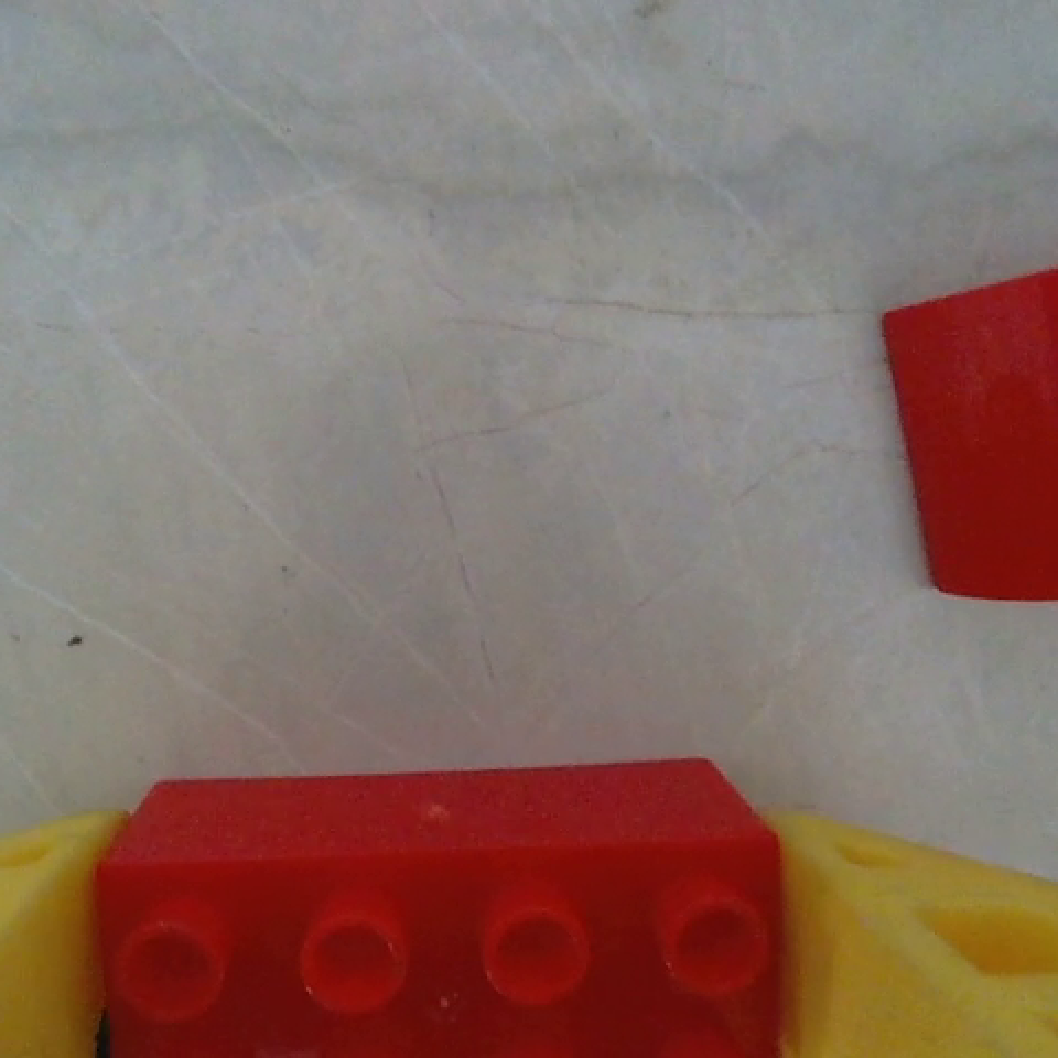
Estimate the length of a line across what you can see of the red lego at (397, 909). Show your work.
Real size ≈ 6.3 cm
Edges: (98, 909), (779, 909)
Size in pixels = 779 - 98 = 681 px
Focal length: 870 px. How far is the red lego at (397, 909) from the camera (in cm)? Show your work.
Depth = focal length × real size / size in pixels = 870 × 6.3 / 681 = 8.0 cm
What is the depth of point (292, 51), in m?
0.09
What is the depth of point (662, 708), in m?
0.10
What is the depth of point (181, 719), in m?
0.10
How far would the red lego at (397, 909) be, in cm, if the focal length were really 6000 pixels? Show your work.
Depth = focal length × real size / size in pixels = 6000 × 6.3 / 681 = 55.5 cm
